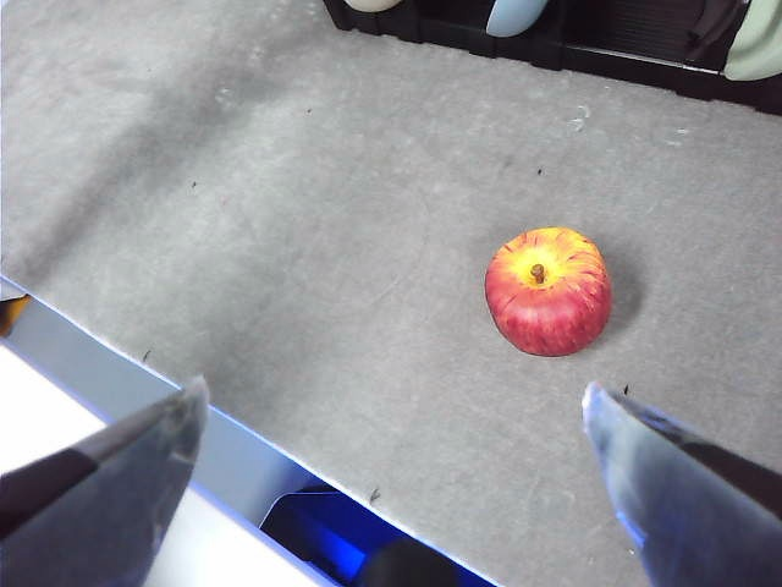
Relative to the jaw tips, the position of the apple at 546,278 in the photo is higher.
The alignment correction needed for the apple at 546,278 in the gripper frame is 8.1 cm to the right and 3.0 cm down.
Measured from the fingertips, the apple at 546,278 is 19.0 cm away.
